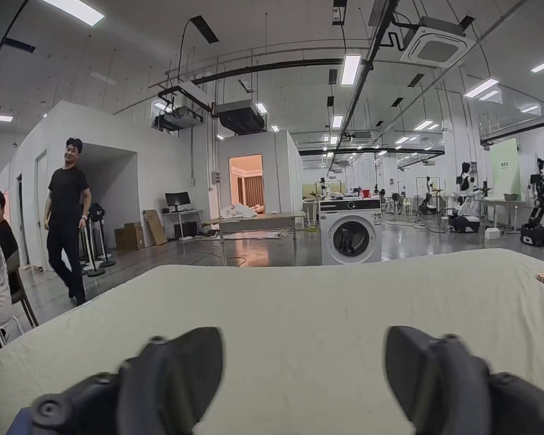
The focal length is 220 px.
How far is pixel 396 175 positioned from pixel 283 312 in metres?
8.40

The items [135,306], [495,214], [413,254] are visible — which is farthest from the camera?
[495,214]

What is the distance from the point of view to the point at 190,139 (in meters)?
6.71

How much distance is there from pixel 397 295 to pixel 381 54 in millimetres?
7458

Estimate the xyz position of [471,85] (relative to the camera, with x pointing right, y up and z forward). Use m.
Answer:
(6.622, 4.818, 4.723)

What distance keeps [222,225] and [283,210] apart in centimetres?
503.1

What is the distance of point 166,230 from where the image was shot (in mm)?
5860

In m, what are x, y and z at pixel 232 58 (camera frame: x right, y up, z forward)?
(-1.313, 4.656, 5.538)

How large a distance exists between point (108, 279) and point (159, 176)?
3.69 metres

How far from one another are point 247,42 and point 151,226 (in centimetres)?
544.5

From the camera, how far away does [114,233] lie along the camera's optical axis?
498.1cm

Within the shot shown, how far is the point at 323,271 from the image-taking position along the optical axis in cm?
92.6

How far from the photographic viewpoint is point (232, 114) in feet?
19.04

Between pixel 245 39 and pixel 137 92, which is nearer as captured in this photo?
pixel 245 39

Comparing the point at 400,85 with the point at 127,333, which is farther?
the point at 400,85

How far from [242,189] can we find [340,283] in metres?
7.20

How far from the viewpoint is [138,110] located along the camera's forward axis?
22.717 ft

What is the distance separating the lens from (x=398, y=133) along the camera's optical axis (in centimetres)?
749.0

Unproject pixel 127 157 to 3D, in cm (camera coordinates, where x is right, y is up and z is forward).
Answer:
(-371.4, 153.7, 492.7)

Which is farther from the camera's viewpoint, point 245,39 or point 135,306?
point 245,39

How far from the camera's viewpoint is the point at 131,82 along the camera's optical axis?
5.83m

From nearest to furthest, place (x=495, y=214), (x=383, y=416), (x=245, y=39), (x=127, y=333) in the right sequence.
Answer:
(x=383, y=416) → (x=127, y=333) → (x=495, y=214) → (x=245, y=39)

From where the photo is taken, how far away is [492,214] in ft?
13.69
